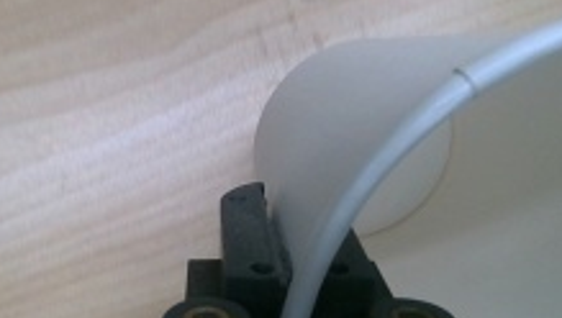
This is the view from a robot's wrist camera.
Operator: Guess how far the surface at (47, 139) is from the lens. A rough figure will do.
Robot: The camera is 19 cm from the surface at (47, 139).
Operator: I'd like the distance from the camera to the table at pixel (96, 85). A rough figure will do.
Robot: 20 cm, roughly.
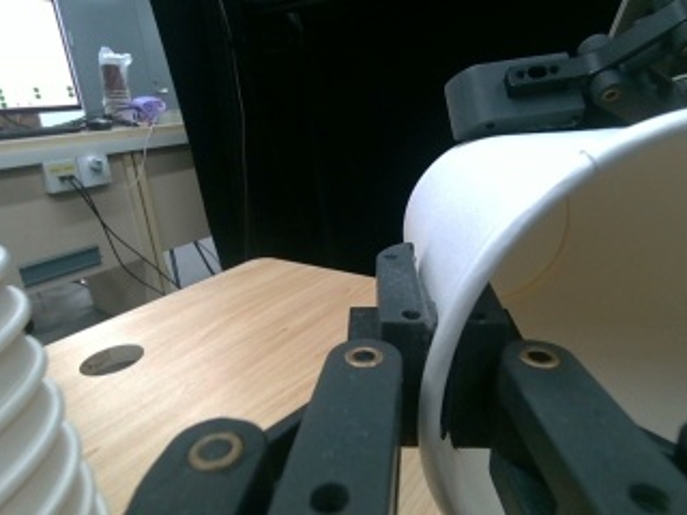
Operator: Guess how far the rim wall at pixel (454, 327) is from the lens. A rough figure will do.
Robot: The camera is 8 cm from the rim wall at pixel (454, 327).
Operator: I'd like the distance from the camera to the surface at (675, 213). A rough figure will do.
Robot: 13 cm, roughly.
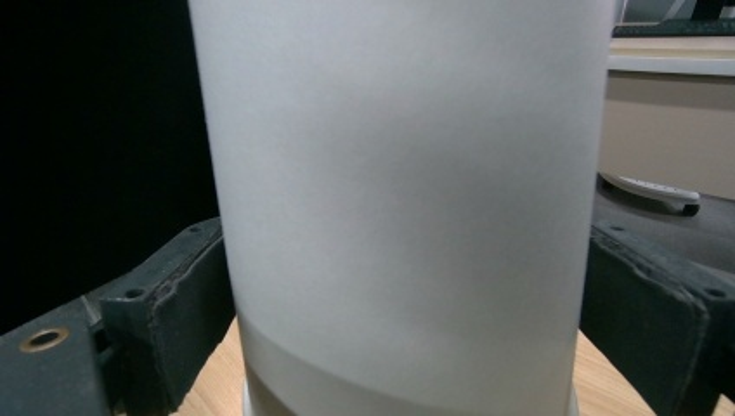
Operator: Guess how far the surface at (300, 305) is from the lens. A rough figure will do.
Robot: The camera is 6 cm from the surface at (300, 305).
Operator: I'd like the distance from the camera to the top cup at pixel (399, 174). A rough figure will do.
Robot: 5 cm, roughly.
